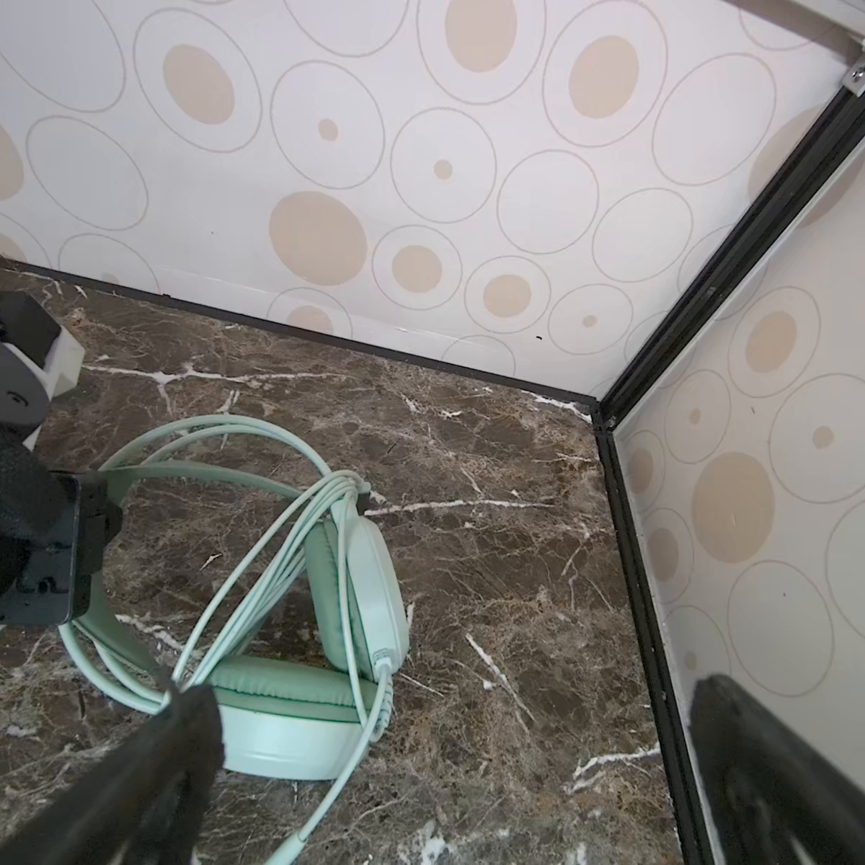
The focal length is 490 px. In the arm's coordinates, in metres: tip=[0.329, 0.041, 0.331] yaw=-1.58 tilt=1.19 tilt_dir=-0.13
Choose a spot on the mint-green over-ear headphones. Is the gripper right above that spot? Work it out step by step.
Mint-green over-ear headphones: pixel (304, 716)
Going straight down, the gripper lands at: (322, 820)
Error right in the image ≈ -0.024 m
Error up in the image ≈ 0.036 m
Image right, in the arm's axes = (cos(yaw), sin(yaw)) = (cos(-1.58), sin(-1.58)) = (-0.009, -1.000)
Image up, in the arm's axes = (-sin(yaw), cos(yaw)) = (1.000, -0.009)
Move = error right * image right + error up * image up = -0.024 * (-0.009, -1.000) + 0.036 * (1.000, -0.009) = (0.036, 0.024) m
New position = tip + move = (0.329, 0.041) + (0.036, 0.024) = (0.365, 0.065) m
Distance to move = sqrt(0.036^2 + 0.024^2) = 0.043 m
Lined up (within 0.02 m)? 0.043 >= 0.02, so no
